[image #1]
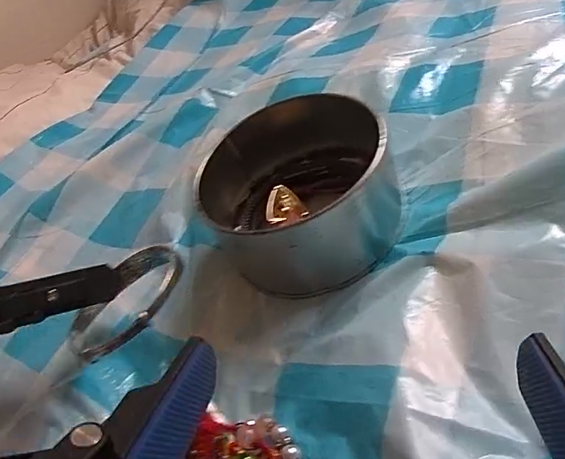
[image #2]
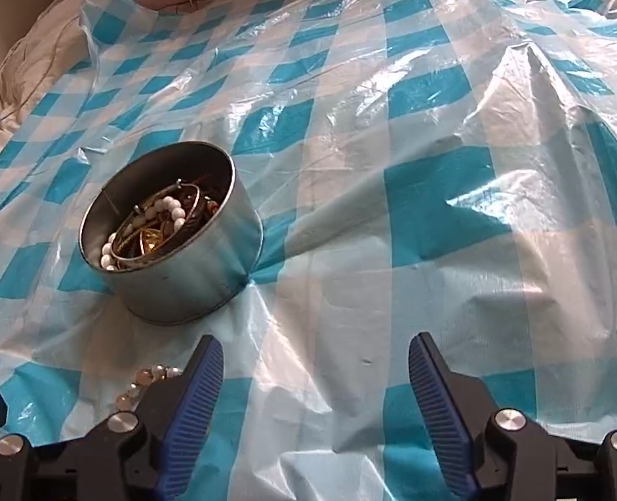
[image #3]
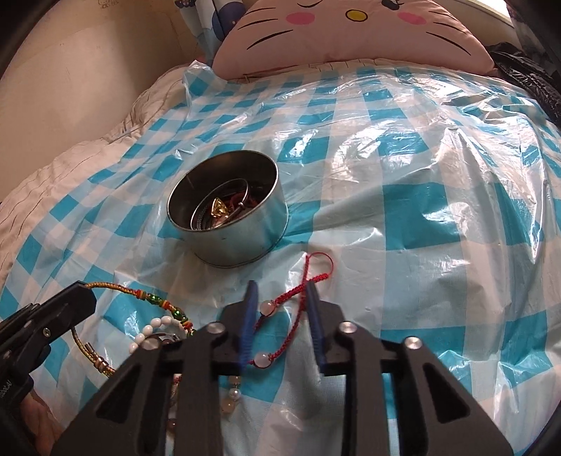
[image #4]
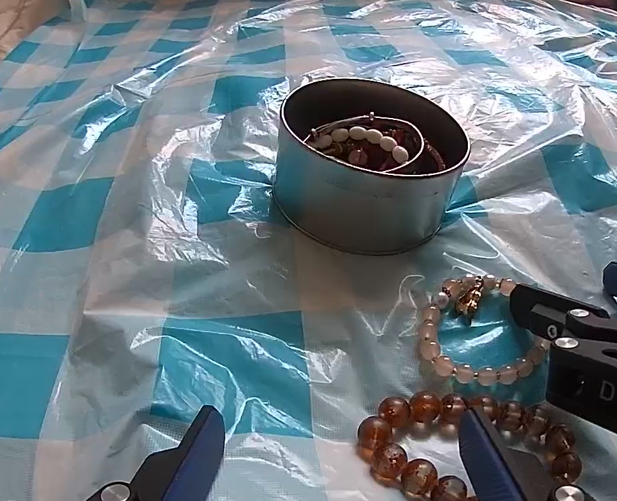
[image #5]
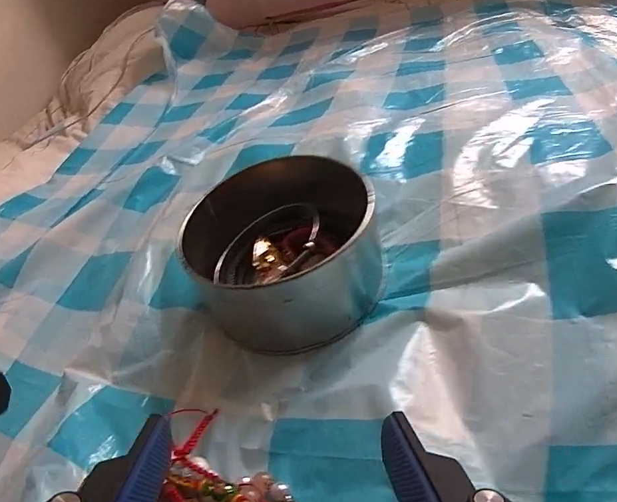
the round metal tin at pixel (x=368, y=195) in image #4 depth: 6.7 inches
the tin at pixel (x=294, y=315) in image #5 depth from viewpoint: 6.8 inches
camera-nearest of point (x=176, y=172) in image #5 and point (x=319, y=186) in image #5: point (x=319, y=186) in image #5
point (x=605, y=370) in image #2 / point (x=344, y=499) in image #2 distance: 3.9 inches
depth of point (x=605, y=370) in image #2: 4.2 inches
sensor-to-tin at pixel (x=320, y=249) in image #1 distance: 7.4 inches
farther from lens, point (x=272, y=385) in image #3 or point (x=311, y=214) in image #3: point (x=311, y=214) in image #3
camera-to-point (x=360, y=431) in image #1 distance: 5.6 inches
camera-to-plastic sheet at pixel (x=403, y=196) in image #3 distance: 5.8 inches
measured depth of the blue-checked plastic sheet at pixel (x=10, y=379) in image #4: 5.3 inches
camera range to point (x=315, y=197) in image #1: 9.7 inches
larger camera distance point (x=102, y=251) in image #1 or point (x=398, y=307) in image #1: point (x=102, y=251) in image #1
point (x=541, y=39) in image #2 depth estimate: 10.0 inches
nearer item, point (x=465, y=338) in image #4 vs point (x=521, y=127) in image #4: point (x=465, y=338) in image #4
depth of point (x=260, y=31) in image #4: 17.4 inches
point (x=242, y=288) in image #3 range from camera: 6.0 inches
